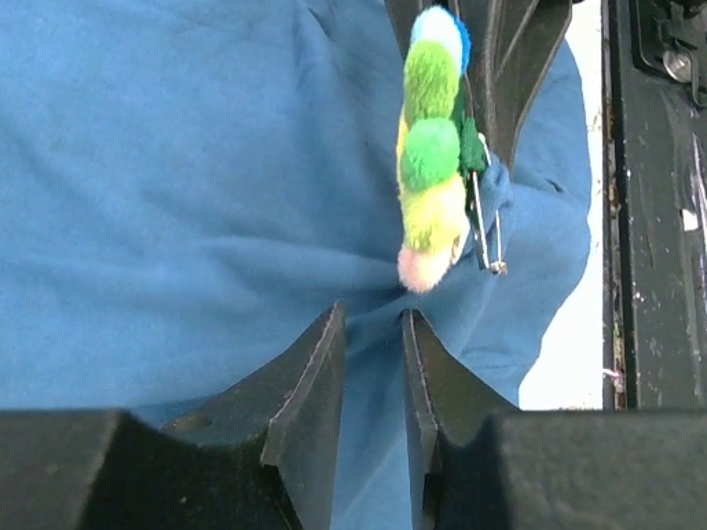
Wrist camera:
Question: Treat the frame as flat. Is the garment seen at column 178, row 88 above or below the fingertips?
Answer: above

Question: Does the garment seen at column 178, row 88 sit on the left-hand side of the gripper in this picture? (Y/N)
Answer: Y

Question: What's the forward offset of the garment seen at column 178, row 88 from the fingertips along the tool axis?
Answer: 6.0in

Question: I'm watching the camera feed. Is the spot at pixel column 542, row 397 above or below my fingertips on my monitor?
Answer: below

